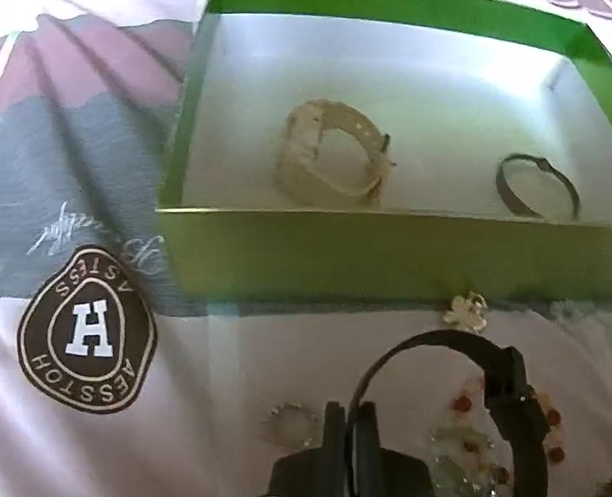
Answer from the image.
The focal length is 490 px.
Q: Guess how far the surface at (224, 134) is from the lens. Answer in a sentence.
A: Its depth is about 29 cm.
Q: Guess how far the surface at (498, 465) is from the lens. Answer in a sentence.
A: Its depth is about 19 cm.
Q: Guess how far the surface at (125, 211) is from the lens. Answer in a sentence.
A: Its depth is about 25 cm.
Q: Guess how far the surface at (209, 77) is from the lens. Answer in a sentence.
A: Its depth is about 28 cm.
